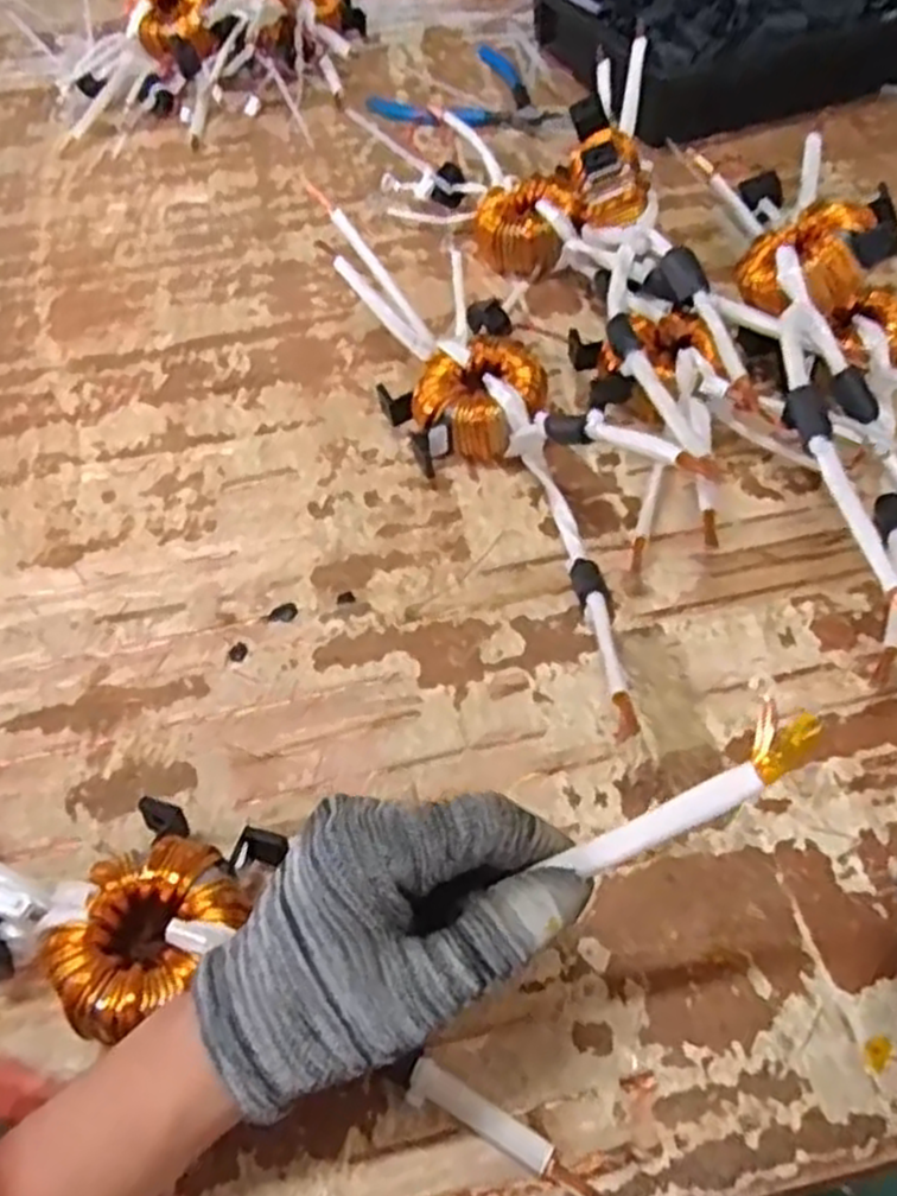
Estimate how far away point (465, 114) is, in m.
0.77
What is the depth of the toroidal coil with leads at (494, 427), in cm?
49.8
